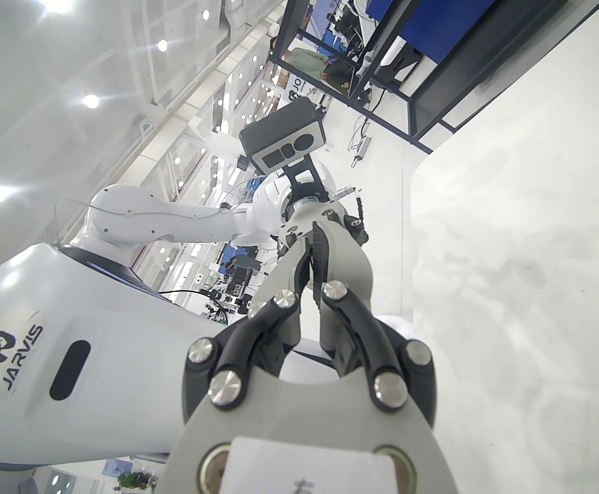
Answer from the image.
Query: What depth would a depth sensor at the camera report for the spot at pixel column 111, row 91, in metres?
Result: 3.333
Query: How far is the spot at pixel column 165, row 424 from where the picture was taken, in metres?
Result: 0.302
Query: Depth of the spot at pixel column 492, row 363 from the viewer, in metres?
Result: 0.213
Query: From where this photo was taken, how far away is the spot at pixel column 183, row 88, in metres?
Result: 4.599
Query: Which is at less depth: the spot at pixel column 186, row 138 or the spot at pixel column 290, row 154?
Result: spot at pixel column 290, row 154
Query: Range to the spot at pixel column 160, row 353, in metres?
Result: 0.320
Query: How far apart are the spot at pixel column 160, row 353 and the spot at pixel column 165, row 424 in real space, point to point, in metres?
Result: 0.100
